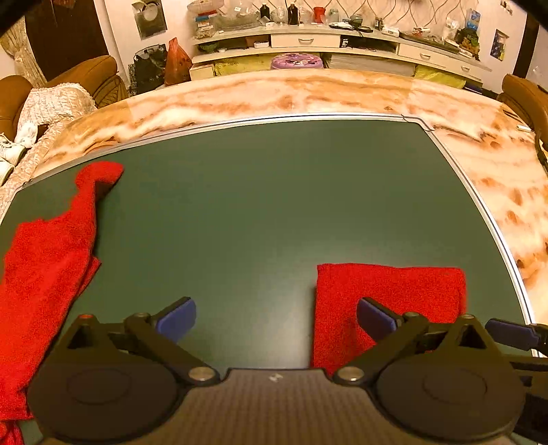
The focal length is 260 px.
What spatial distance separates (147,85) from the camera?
160.3 cm

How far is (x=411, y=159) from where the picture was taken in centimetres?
29.4

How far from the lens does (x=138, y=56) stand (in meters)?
1.45

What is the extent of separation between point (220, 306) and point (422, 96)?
0.57 metres

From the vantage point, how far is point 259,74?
494 mm

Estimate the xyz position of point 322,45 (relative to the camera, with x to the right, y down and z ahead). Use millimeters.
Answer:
(321, -1310, 1396)

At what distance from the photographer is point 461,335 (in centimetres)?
7.0

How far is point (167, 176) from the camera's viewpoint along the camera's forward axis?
0.29m

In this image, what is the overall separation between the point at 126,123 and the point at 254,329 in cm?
48.2

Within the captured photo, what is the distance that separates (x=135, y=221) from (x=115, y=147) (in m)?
0.19

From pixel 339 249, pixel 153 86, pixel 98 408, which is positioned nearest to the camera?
pixel 98 408

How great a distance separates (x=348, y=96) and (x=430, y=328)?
1.487 ft

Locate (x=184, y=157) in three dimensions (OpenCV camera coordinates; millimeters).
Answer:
(-121, -99, 308)

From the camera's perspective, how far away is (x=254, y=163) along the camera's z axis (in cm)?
29.3

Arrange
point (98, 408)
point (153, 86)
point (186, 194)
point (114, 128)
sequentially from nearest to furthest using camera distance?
point (98, 408)
point (186, 194)
point (114, 128)
point (153, 86)

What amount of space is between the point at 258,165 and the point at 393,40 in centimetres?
175.6

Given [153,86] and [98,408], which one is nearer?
[98,408]

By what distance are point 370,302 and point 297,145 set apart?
0.788 ft

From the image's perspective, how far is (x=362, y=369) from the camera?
5.9 centimetres

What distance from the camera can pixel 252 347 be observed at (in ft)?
0.59

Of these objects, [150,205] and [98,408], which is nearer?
[98,408]

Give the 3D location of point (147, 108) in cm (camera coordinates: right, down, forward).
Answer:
(-28.1, -27.0, 44.9)
